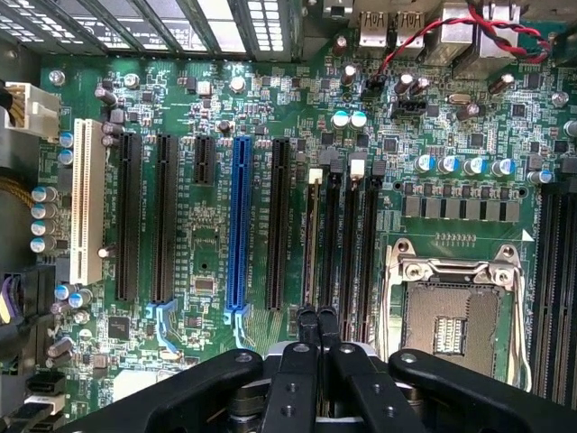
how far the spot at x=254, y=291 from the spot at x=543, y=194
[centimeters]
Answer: 16.2
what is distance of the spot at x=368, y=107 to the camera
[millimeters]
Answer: 189
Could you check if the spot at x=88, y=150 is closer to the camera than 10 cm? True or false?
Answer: false
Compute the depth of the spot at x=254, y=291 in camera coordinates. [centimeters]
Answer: 19.5
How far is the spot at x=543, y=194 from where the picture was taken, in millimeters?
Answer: 186
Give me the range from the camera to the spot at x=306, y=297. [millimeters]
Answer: 191
